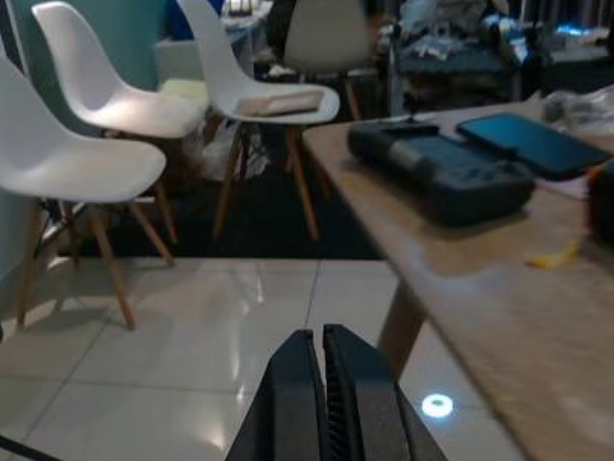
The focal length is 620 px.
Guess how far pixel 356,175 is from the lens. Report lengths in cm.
About 59.7 cm from the camera.
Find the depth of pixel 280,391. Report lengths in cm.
It's 8.3 cm away.
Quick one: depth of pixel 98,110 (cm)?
It's about 184.9 cm away.
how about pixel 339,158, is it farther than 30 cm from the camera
Yes
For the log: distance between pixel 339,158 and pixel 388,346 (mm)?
Straight line: 244 mm.
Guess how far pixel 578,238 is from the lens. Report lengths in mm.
It's roughly 464 mm from the lens.
